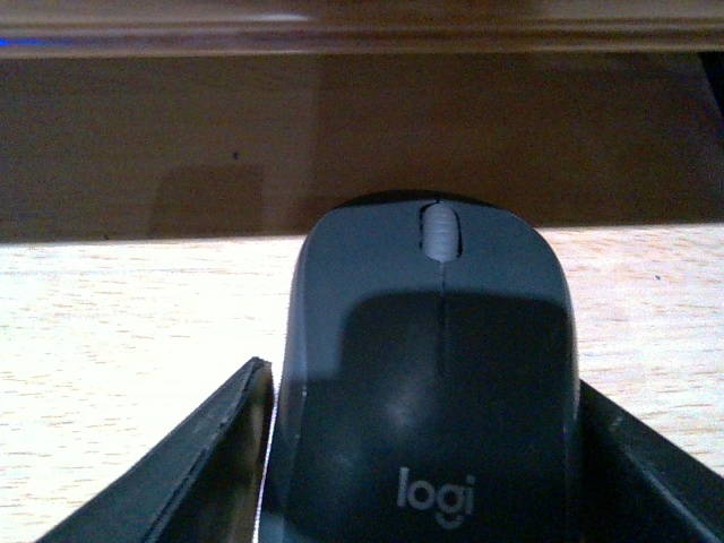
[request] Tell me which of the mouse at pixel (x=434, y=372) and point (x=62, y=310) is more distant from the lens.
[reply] point (x=62, y=310)
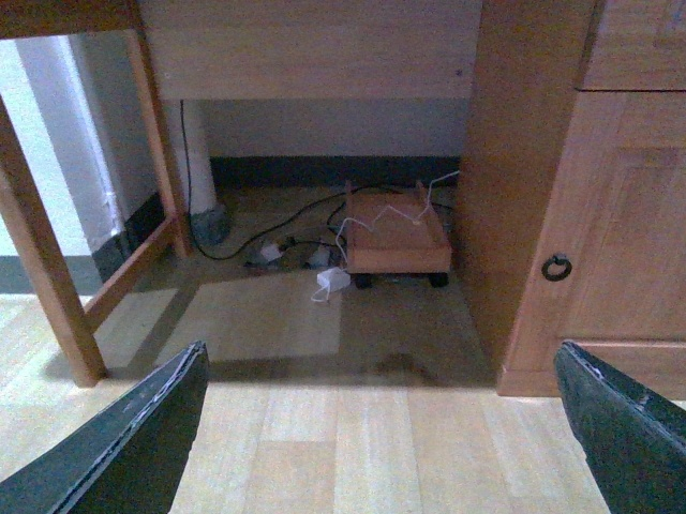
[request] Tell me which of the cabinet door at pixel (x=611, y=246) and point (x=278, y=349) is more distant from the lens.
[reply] point (x=278, y=349)
